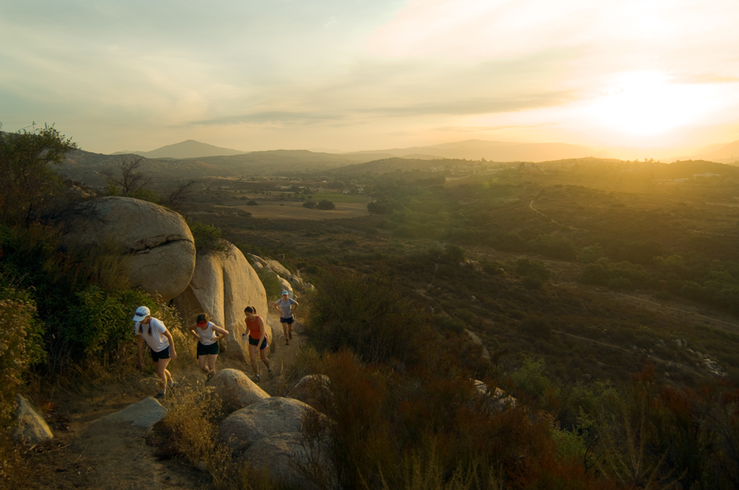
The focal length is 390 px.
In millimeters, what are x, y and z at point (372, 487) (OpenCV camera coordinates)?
(21, 2009, 3221)

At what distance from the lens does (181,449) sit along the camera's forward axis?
4.50 meters

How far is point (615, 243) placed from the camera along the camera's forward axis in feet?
136

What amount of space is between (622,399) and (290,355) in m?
7.74

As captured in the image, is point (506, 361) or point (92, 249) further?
point (506, 361)

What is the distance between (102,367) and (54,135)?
708 cm

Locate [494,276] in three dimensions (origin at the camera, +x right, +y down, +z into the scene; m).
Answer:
(10.61, 2.68, 33.16)

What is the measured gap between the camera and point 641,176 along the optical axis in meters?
74.8

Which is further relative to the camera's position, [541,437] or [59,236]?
[59,236]

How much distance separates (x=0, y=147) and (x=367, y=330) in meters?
9.60

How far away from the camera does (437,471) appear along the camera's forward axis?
2795 millimetres

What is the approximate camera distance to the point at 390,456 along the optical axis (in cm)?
331

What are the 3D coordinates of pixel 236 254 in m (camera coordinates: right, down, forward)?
(-3.67, 0.28, 10.76)

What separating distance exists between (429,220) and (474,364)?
5100cm

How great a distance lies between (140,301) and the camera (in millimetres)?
6730

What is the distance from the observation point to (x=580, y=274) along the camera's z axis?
37.0 m

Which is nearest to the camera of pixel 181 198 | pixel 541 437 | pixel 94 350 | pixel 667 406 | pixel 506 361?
pixel 541 437

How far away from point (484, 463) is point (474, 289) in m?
27.2

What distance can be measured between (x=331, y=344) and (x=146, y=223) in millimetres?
5254

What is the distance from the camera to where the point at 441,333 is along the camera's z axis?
58.5 feet

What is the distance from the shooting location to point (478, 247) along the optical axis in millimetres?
48125

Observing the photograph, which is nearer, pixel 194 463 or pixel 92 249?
pixel 194 463

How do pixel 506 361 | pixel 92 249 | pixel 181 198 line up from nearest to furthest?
pixel 92 249 → pixel 181 198 → pixel 506 361
